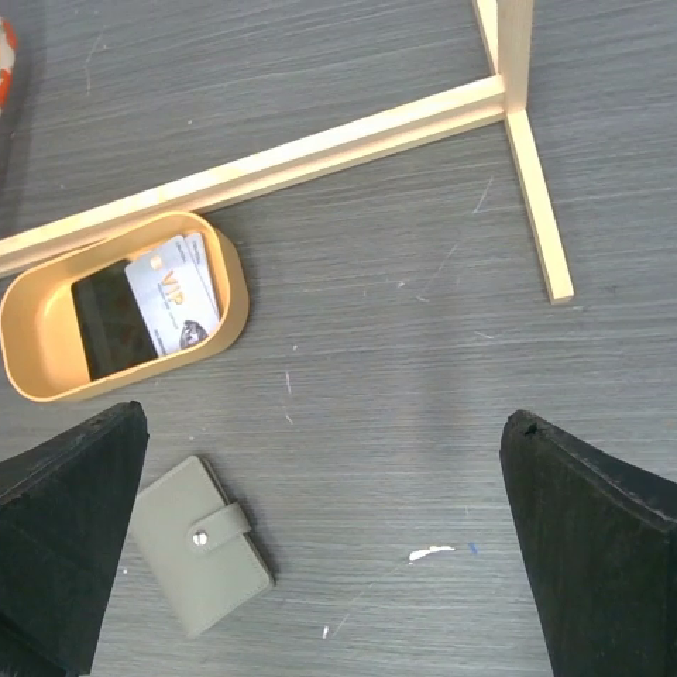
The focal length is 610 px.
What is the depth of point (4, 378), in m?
0.506
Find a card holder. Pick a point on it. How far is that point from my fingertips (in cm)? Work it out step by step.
Where the fingertips would meet: pixel (320, 420), depth ≈ 14.9 cm
Card holder: pixel (188, 528), depth ≈ 42.6 cm
Forward = object depth - fingertip depth = 42.6 - 14.9 = 27.7 cm
Right of the fingertips ≈ -9.8 cm
Down from the fingertips ≈ 10.9 cm
Straight-line distance = √(forward² + right² + down²) = √(27.7² + (-9.8)² + 10.9²) = 31.3 cm
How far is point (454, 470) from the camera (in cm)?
39.8
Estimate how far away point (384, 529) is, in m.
0.406
